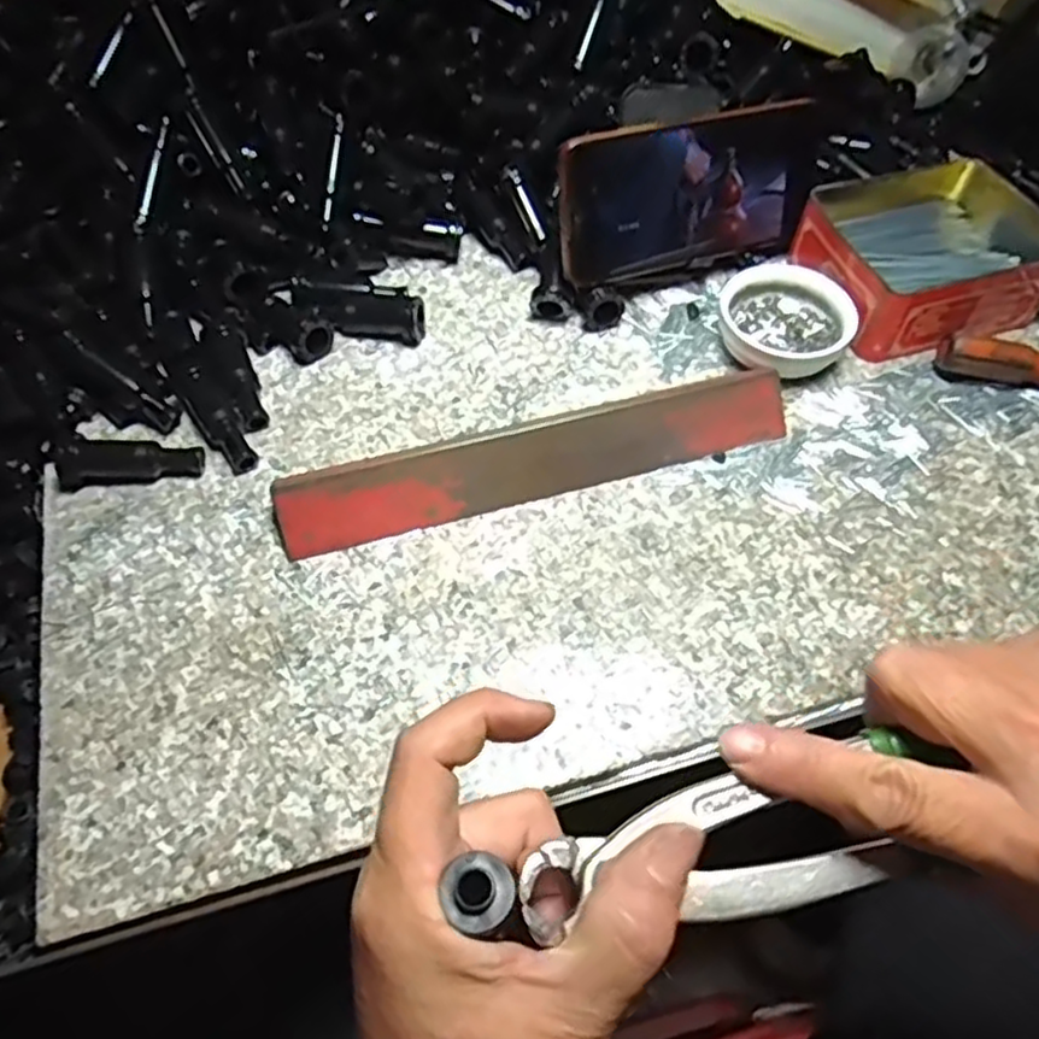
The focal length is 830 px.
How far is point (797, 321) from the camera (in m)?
0.446
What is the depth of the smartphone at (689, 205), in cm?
47.0
